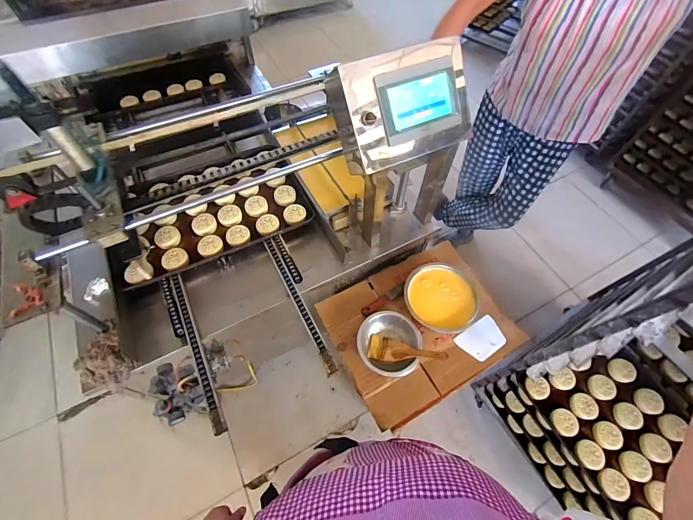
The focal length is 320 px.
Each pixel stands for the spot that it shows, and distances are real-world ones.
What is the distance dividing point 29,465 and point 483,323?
5.762 ft

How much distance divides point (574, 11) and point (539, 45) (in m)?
0.094

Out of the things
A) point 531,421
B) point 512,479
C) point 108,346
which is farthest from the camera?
point 512,479

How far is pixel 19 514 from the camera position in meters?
1.126

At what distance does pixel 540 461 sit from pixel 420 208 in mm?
978

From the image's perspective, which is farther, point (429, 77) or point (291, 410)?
point (291, 410)

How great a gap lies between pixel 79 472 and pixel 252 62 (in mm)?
1867

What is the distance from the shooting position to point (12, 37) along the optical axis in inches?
44.26

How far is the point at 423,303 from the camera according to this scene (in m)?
1.003

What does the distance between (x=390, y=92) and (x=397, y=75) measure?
38mm

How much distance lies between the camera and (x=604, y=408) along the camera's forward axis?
98.6cm

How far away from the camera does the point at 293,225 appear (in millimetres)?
1002

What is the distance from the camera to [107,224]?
70.9 cm

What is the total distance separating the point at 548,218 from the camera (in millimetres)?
1753

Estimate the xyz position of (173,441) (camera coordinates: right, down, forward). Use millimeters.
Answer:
(-690, 725, 1265)

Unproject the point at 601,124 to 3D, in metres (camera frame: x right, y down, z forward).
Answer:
(0.748, -0.397, 0.932)

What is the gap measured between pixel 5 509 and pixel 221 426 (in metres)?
1.136

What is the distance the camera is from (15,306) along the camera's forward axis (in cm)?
64.9

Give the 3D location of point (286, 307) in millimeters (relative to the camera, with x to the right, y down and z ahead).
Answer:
(-230, 184, 1218)

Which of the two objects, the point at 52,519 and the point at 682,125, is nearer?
the point at 52,519

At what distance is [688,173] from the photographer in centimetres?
173.5

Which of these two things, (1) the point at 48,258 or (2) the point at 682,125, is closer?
(1) the point at 48,258

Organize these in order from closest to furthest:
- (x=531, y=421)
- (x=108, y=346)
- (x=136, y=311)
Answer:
(x=108, y=346), (x=136, y=311), (x=531, y=421)
